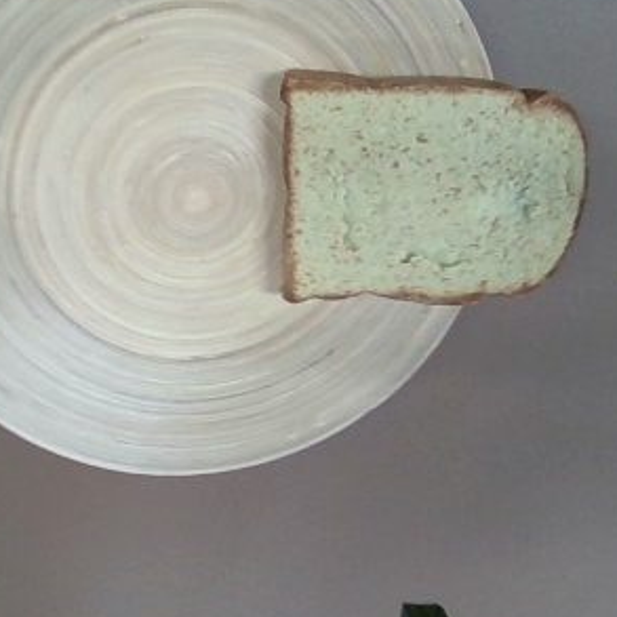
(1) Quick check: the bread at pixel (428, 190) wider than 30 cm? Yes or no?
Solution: no
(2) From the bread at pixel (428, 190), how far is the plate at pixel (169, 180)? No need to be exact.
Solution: Around 13 cm.
